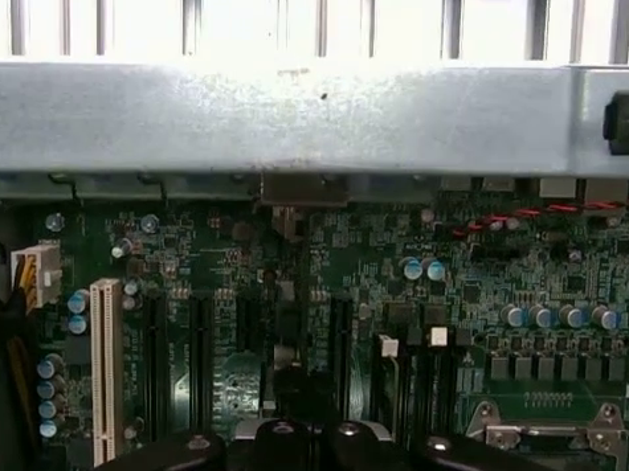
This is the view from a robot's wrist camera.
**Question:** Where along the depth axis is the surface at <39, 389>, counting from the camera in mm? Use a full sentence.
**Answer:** The surface at <39, 389> sits 216mm from the camera.

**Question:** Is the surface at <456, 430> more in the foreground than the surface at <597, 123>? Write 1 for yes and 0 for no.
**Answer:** 0

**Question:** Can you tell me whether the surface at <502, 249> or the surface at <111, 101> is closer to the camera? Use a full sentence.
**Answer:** Weighing the surface at <502, 249> against the surface at <111, 101> for camera distance, the nearer is the surface at <111, 101>.

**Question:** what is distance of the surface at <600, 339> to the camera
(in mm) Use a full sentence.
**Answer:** The surface at <600, 339> is at a depth of 240mm.

